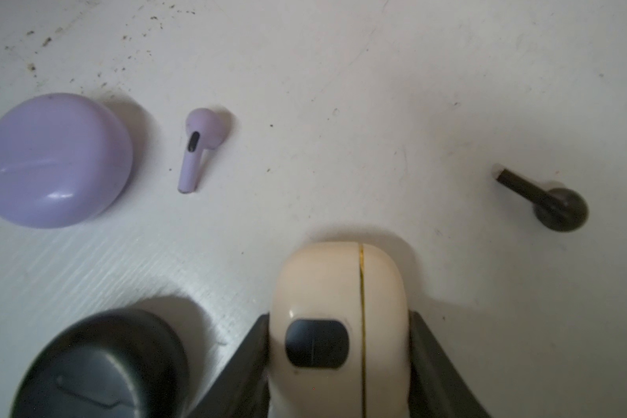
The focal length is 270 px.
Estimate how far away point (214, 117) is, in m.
0.107
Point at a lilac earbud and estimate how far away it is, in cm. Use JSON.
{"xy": [199, 144], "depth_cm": 10.1}
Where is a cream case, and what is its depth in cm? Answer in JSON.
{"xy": [338, 276], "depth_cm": 8.3}
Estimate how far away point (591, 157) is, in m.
0.114
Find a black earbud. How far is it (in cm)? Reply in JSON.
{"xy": [548, 202], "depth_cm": 10.0}
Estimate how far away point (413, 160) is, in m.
0.113
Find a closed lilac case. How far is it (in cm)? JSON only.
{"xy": [54, 159], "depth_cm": 9.2}
